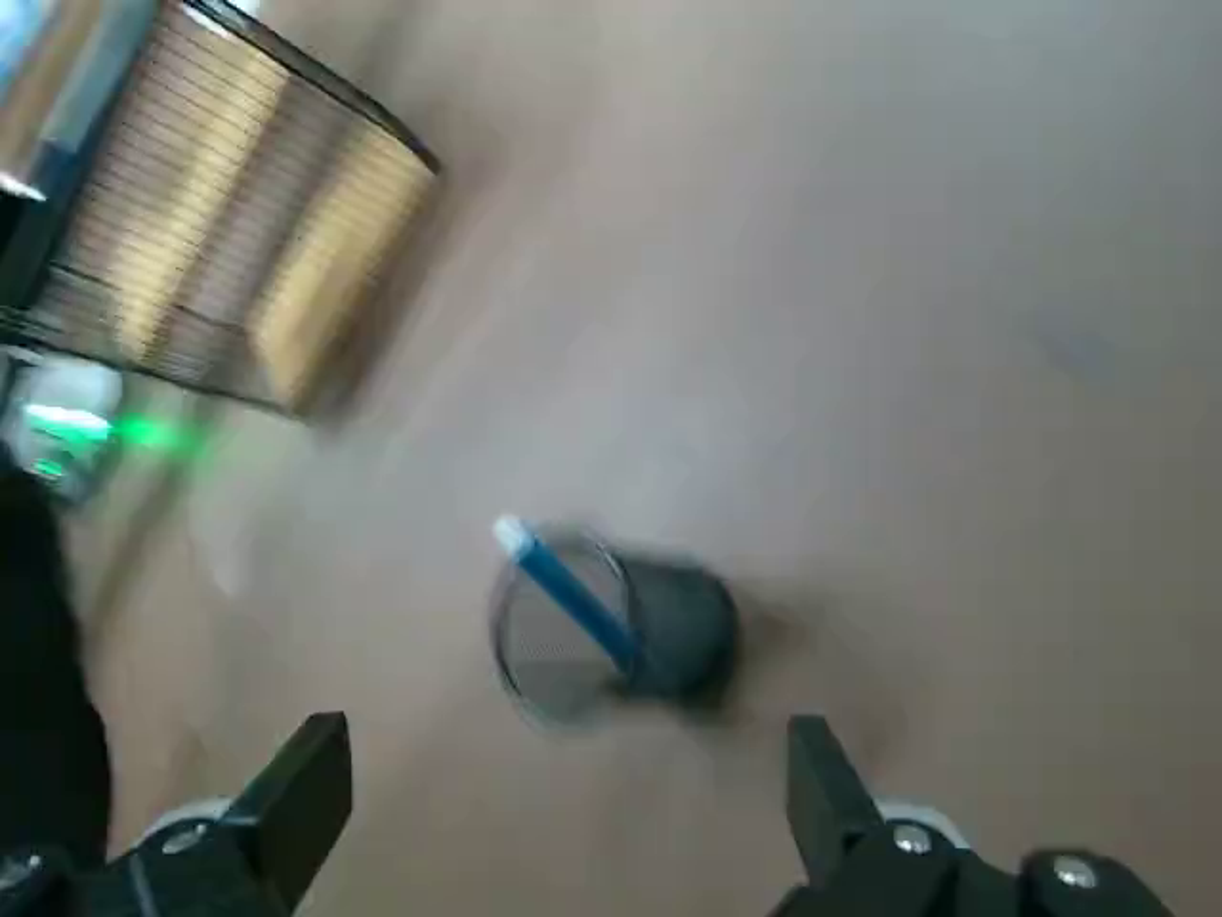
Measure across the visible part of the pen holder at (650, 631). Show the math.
Actual span ≈ 12.7 cm
Edge pixels: (493, 624), (736, 624)
Span in the image = 736 − 493 = 243 px
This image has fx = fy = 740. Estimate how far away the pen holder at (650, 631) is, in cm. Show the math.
Distance = focal length × actual span ÷ span in the image = 740 × 12.7 ÷ 243 = 38.7 cm
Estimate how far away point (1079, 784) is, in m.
0.284
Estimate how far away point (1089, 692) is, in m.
0.287
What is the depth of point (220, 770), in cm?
69.8
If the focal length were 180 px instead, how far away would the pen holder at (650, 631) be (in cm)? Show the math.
Distance = focal length × actual span ÷ span in the image = 180 × 12.7 ÷ 243 = 9.4 cm
